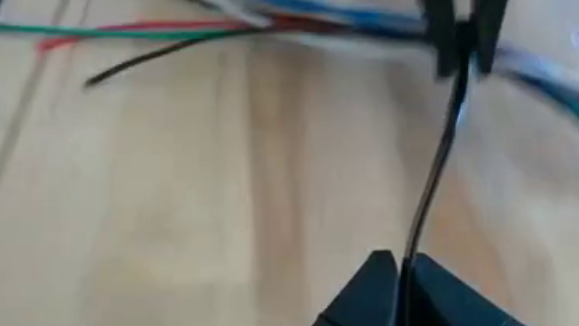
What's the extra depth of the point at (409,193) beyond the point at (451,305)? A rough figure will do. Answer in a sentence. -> From the viewpoint, the point at (409,193) is farther than the point at (451,305) by approximately 9cm.
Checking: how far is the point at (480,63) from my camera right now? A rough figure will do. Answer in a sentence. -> Looking through the camera, the point at (480,63) is about 16cm away.
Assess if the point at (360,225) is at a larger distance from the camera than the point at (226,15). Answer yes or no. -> no
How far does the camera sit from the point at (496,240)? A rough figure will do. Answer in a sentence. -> The camera's distance to the point at (496,240) comes out to 15cm.
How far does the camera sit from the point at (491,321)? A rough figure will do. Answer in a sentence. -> The camera sees the point at (491,321) at a depth of 7cm.
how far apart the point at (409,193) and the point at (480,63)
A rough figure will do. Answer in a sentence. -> As the crow flies, the point at (409,193) to the point at (480,63) is 5cm.
